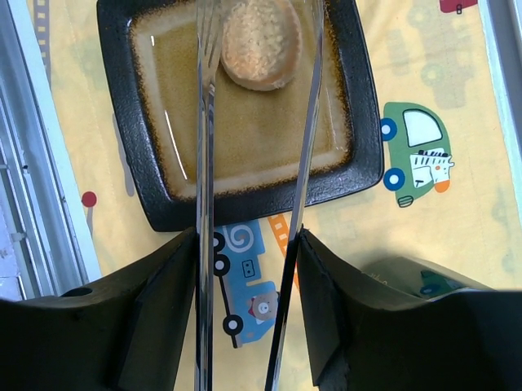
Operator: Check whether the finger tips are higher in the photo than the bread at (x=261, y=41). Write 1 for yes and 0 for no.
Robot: 0
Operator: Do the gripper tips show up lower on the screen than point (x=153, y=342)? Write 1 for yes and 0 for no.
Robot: 0
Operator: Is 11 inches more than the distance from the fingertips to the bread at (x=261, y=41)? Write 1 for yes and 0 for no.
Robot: 1
